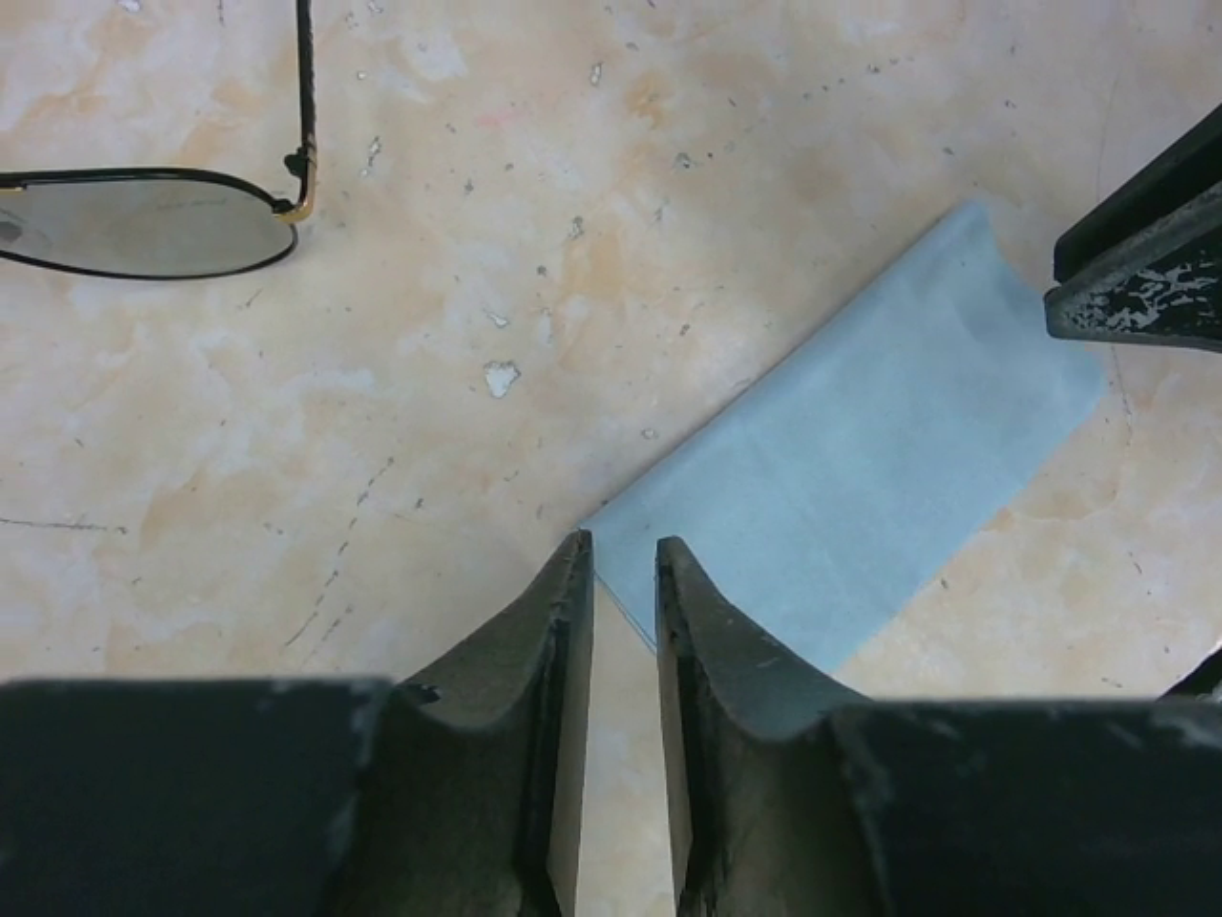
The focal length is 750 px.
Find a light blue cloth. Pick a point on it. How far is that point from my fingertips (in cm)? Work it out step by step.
Where the fingertips would meet: pixel (625, 556), depth ≈ 14.9 cm
Light blue cloth: pixel (829, 491), depth ≈ 18.9 cm
Forward = object depth - fingertip depth = 18.9 - 14.9 = 4.0 cm
Right of the fingertips ≈ 5.2 cm
Down from the fingertips ≈ -1.1 cm
Straight-line distance = √(forward² + right² + down²) = √(4.0² + 5.2² + (-1.1)²) = 6.7 cm
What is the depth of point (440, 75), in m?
0.189
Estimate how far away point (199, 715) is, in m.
0.034
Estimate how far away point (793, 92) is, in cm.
20.1
